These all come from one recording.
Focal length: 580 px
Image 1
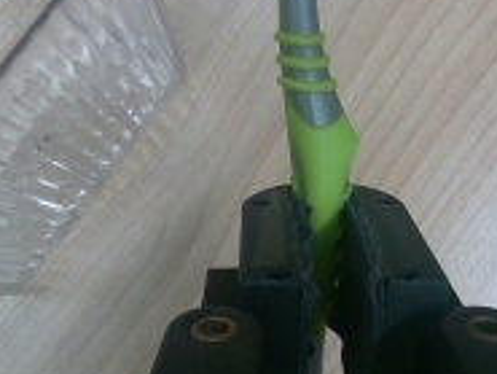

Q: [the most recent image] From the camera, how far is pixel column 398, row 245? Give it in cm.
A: 8.6 cm
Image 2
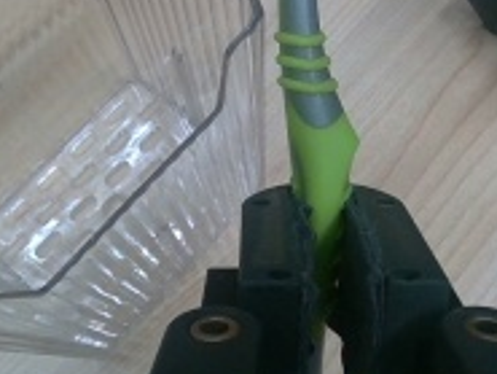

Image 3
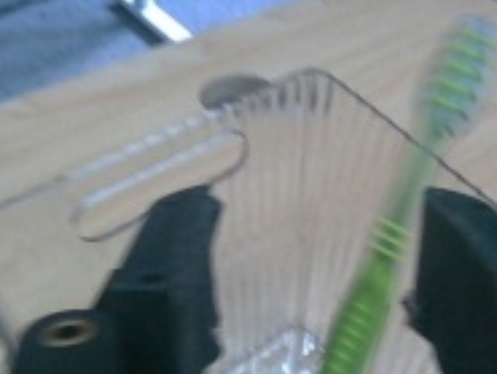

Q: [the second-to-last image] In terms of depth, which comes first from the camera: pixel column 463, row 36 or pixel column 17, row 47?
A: pixel column 17, row 47
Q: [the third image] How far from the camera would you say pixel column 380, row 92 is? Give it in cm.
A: 37.2 cm
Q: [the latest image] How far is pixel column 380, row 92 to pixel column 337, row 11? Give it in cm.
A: 11.2 cm
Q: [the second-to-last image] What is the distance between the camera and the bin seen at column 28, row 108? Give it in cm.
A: 22.6 cm
